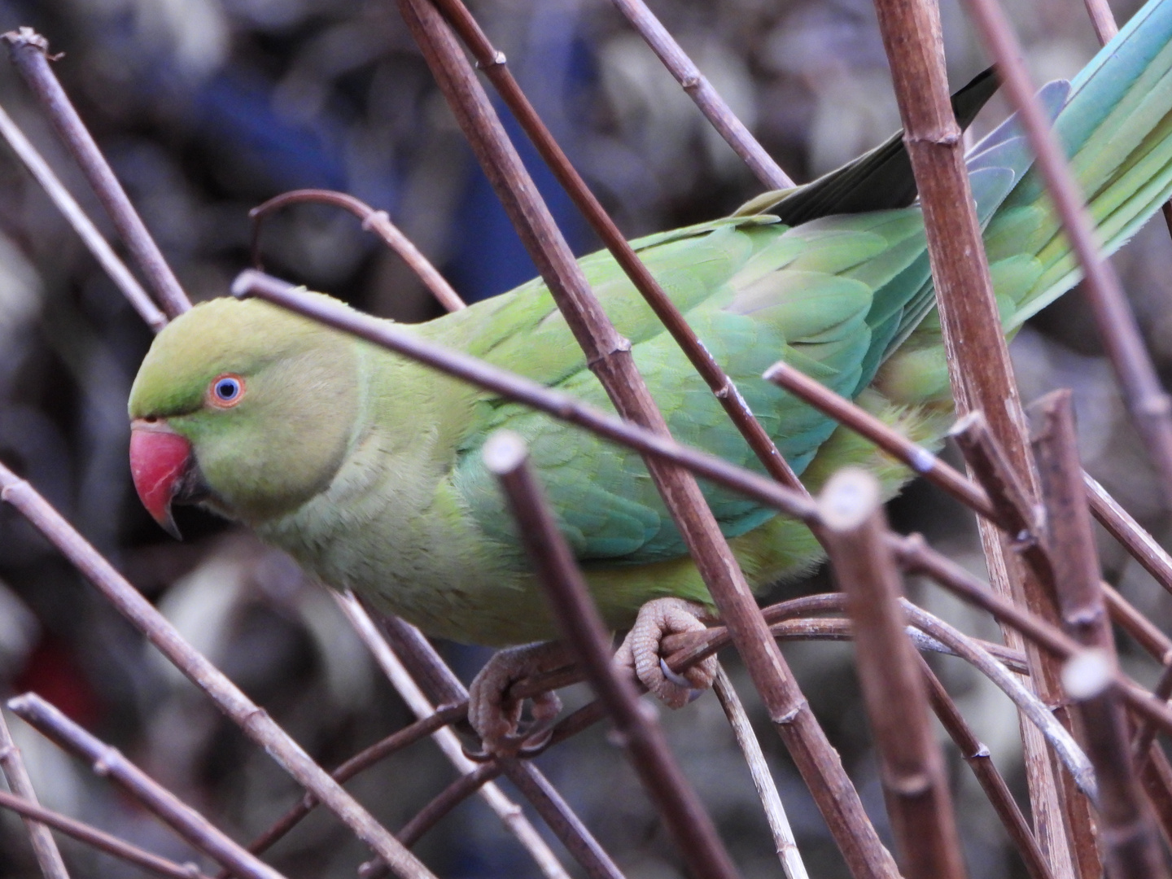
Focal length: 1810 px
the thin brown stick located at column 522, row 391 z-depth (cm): 44.8
